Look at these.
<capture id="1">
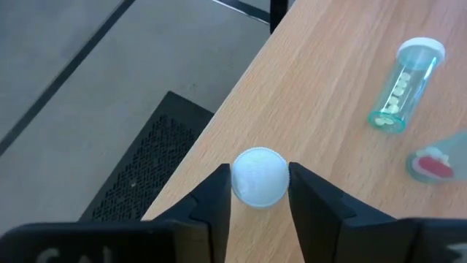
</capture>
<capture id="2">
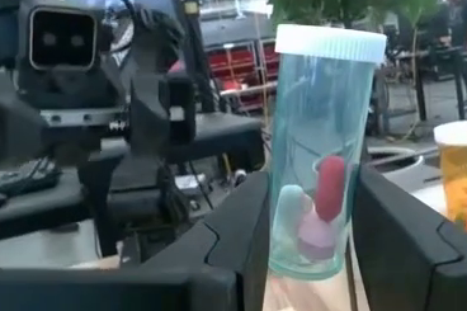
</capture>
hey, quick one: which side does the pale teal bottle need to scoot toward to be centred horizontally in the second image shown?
left
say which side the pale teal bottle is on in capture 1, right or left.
right
